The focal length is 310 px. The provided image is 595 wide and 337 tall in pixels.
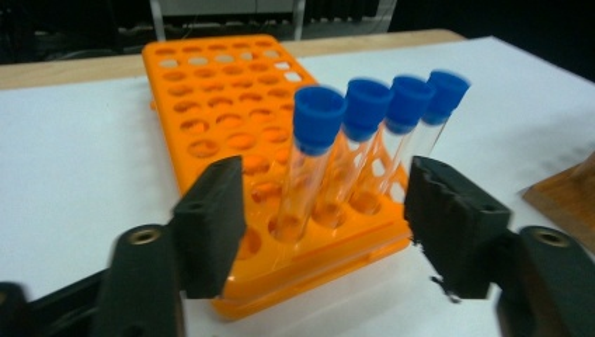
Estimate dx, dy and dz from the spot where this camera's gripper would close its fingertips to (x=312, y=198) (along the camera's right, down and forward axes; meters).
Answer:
(-0.004, 0.004, 0.009)

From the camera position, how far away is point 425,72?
41.3 centimetres

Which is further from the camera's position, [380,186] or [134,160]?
[134,160]

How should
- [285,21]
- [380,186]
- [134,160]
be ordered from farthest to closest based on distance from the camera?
[285,21], [134,160], [380,186]

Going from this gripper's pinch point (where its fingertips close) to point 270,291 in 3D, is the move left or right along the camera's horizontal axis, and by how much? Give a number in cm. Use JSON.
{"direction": "left", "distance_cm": 2.2}

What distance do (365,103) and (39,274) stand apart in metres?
0.188

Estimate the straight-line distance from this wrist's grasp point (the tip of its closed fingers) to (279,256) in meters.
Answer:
0.040

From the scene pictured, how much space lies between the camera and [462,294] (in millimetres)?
74

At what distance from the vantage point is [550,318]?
0.047 m

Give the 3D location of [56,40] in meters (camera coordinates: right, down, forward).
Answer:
(-1.256, -0.673, 1.575)

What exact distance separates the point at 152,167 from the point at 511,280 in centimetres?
22.5

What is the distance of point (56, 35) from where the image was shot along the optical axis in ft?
5.093

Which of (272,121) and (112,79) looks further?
(112,79)

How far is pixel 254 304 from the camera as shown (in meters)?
0.144

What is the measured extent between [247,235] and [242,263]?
17 mm

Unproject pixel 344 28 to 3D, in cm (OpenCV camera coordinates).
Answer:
(35.4, -106.4, 230.3)

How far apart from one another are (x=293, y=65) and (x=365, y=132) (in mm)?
179

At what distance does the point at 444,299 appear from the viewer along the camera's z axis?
17.8 centimetres

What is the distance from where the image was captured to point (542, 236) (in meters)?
0.064

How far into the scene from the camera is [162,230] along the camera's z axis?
0.226 feet

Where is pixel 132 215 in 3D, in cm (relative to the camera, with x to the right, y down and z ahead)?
(-10.6, 3.0, 19.5)

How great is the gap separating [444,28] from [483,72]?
3.054 ft

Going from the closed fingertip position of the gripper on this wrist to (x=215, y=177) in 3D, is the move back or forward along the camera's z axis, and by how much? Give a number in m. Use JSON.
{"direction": "back", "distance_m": 0.027}

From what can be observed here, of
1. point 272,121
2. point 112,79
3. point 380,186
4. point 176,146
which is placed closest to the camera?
point 380,186

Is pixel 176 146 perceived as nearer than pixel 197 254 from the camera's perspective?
No

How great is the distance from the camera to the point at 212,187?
8.1 centimetres

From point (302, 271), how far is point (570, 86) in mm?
525
